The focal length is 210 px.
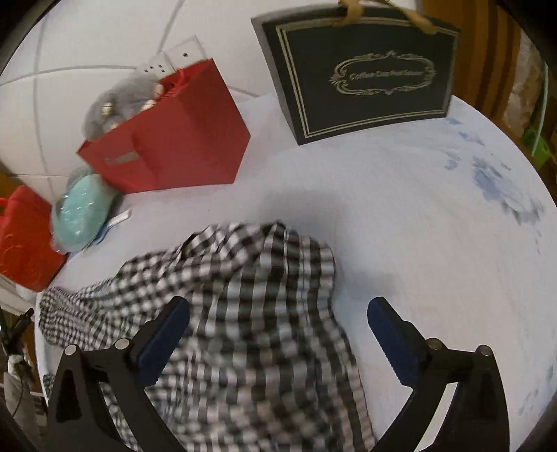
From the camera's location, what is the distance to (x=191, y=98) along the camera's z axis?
174 mm

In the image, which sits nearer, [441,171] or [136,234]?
[441,171]

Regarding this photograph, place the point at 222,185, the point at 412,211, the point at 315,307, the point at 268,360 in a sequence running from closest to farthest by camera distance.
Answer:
the point at 268,360 → the point at 315,307 → the point at 412,211 → the point at 222,185

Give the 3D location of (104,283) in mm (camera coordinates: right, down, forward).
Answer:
(-236, 66, 216)

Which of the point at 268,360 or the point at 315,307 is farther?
the point at 315,307

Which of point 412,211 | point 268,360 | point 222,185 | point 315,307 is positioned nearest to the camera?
point 268,360

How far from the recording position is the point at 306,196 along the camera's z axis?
237 mm

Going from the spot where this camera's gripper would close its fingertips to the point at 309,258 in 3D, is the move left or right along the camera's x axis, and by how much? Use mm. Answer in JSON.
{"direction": "right", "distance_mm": 24}

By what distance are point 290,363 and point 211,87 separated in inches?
11.38

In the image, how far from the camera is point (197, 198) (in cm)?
28.0

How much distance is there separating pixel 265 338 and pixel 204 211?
183 millimetres

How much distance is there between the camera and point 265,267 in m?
0.164

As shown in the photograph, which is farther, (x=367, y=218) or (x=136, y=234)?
(x=136, y=234)

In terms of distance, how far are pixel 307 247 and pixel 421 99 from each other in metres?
0.281

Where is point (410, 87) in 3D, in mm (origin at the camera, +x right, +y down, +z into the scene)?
(181, -200, 200)

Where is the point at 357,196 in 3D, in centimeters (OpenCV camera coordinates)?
(8.6, -4.1, 22.2)

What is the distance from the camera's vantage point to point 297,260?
172mm

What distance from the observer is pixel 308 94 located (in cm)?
20.9

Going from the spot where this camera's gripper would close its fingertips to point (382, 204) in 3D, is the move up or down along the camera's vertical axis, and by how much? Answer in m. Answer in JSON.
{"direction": "up", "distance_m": 0.068}

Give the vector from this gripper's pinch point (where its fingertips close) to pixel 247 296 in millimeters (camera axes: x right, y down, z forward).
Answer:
(-24, 10, 27)

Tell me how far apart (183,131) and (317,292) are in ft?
0.678

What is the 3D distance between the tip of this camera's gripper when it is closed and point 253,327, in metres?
0.041

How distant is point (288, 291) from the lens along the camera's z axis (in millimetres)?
161

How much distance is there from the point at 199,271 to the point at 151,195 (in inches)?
8.67

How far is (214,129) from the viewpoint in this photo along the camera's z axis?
22.4 cm

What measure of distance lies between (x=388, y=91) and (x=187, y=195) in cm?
31.4

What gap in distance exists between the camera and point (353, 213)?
214 mm
